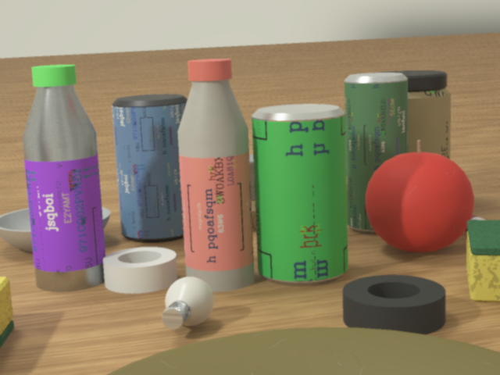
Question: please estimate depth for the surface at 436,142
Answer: around 78.6 cm

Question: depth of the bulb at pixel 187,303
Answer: around 51.6 cm

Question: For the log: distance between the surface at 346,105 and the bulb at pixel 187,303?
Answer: around 27.8 cm

